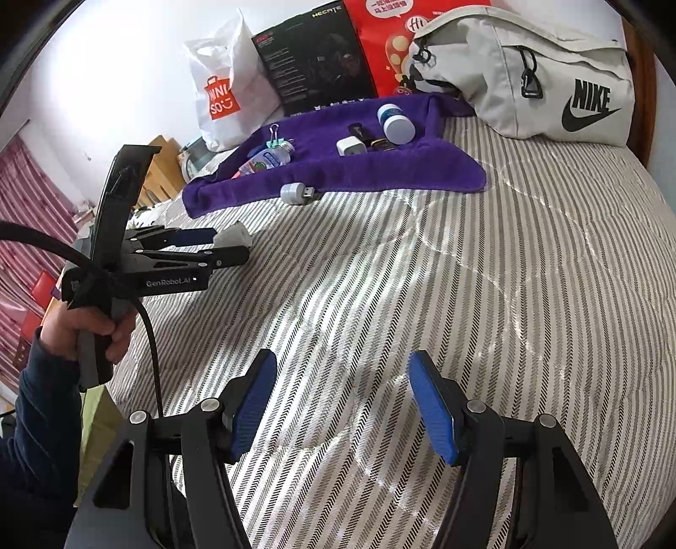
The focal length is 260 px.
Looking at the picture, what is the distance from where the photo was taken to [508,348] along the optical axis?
0.405ft

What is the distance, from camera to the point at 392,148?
256 millimetres

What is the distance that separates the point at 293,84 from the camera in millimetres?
403

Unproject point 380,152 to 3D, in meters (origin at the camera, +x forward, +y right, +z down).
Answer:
(0.208, 0.033, -0.121)

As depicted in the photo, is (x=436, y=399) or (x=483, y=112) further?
(x=483, y=112)

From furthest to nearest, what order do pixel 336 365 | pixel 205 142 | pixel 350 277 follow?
pixel 205 142, pixel 350 277, pixel 336 365

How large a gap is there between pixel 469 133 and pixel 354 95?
0.255 metres

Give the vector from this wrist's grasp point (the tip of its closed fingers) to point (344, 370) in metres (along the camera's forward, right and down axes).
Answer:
(0.020, 0.000, 0.013)

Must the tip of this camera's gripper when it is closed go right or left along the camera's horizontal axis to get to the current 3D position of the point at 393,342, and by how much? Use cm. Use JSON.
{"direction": "right", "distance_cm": 2.9}

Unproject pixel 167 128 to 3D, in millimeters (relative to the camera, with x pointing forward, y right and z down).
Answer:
(710, -700, -631)

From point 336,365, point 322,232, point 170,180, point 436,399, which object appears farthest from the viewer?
point 170,180

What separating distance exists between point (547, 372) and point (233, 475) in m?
0.201

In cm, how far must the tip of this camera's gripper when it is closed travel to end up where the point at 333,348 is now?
3.1

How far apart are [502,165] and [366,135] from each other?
174 mm

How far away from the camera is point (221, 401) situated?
0.074 m

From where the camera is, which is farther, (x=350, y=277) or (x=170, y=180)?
(x=170, y=180)

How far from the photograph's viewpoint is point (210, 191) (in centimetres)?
31.9

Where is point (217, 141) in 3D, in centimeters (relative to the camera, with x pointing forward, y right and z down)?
(50.5, -30.7, -35.5)

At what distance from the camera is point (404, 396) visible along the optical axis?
13.0 cm

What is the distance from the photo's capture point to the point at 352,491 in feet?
0.348

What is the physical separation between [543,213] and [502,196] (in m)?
0.041

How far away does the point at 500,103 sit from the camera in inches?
8.00

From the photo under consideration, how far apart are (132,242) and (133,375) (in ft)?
0.491

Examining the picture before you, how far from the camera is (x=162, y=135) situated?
2.437ft

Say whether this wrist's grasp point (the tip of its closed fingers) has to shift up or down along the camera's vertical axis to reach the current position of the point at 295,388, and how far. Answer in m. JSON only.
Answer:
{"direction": "down", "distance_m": 0.027}

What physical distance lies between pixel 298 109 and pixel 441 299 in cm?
51.6

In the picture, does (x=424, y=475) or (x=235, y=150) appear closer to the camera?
(x=424, y=475)
